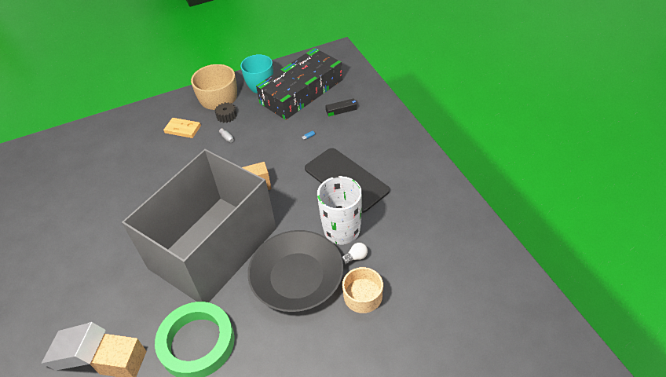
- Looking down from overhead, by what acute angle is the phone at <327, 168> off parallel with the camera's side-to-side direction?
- Roughly 47°.
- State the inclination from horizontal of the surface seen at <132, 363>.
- Roughly 90°.
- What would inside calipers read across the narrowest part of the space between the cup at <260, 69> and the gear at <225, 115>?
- Roughly 2.3 inches.
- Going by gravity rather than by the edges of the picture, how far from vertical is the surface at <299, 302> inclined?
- Roughly 58°.
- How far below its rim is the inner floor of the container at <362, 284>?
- Roughly 1.1 inches.
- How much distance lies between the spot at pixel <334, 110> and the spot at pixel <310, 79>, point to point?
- Roughly 3.2 inches.
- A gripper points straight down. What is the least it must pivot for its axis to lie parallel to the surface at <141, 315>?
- Roughly 90°.
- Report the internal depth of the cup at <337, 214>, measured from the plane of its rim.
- Roughly 3.7 inches.
